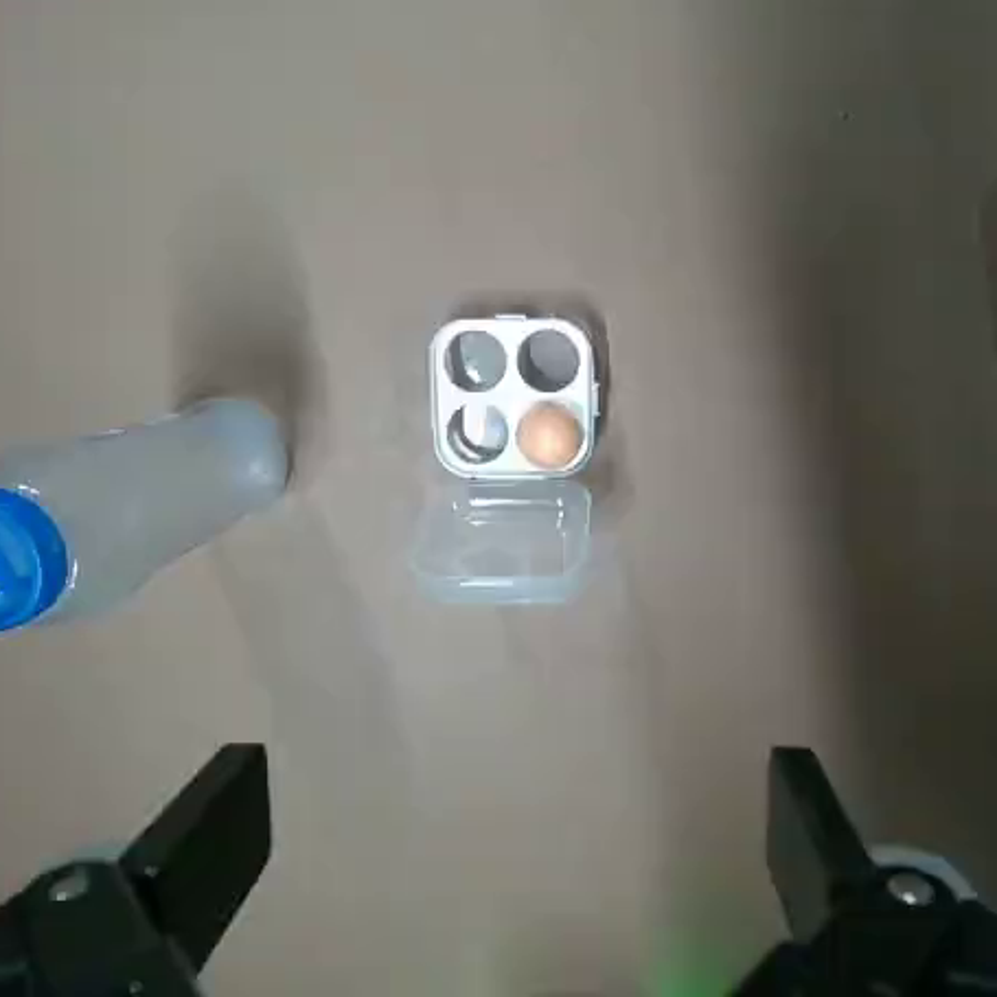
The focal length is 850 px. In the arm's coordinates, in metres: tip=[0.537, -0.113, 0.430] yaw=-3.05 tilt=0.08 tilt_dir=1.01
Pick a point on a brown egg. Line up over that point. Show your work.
Brown egg: at (548, 434)
Spot straight below the gripper: (597, 438)
Gap right in the picture ≈ -0.029 m
Gap up in the picture ≈ 0.008 m
Picture right, in the arm's axes = (cos(yaw), sin(yaw)) = (cos(-3.05), sin(-3.05)) = (-0.996, -0.091)
Picture up, in the arm's axes = (-sin(yaw), cos(yaw)) = (0.091, -0.996)
Move = gap right × picture right + gap up × picture up = -0.029 × (-0.996, -0.091) + 0.008 × (0.091, -0.996) = (0.030, -0.005) m
Goal = tip + move = (0.537, -0.113) + (0.030, -0.005) = (0.567, -0.118) m
Length of the move = √(0.030² + (-0.005)²) = 0.030 m
Lined up to begin with (within 0.02 m)? 0.030 ≥ 0.02, so no
